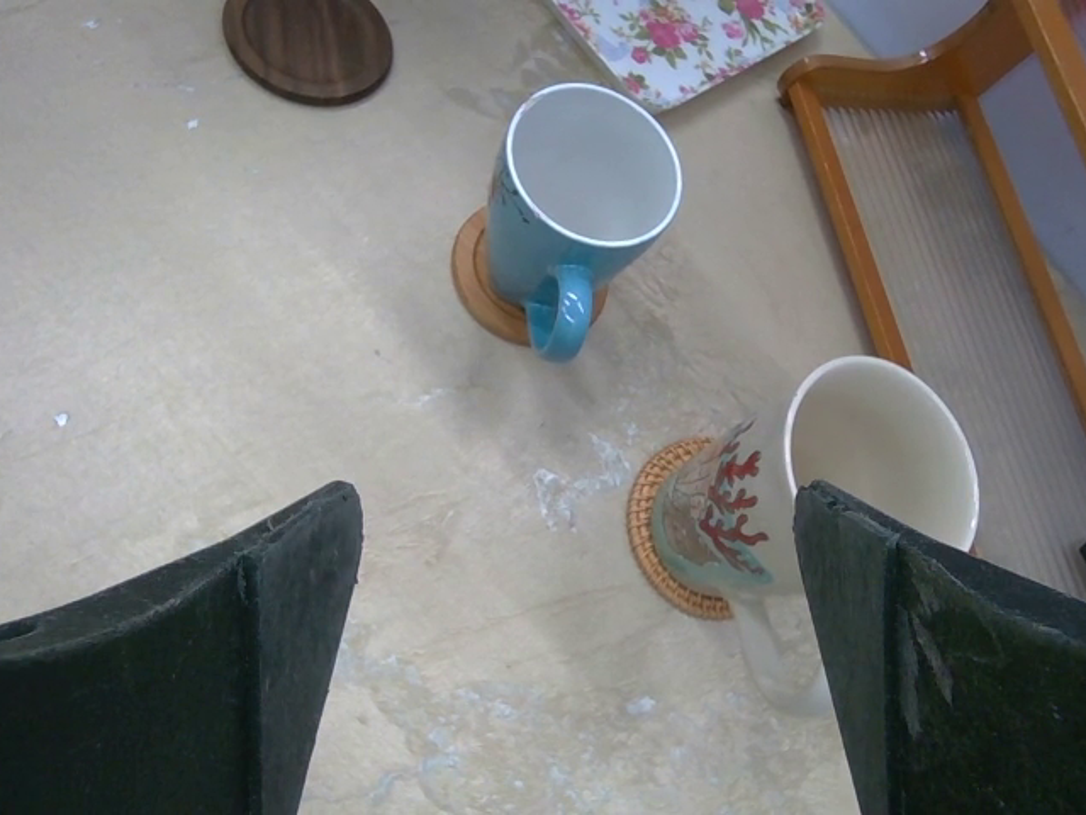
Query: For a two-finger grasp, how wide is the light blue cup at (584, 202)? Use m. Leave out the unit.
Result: 0.069
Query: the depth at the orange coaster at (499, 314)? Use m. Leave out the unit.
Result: 0.397
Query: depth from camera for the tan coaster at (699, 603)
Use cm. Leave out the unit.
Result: 39.1
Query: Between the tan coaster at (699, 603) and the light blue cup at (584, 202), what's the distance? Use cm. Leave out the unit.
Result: 21.6
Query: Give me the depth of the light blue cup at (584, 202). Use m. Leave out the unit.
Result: 0.367
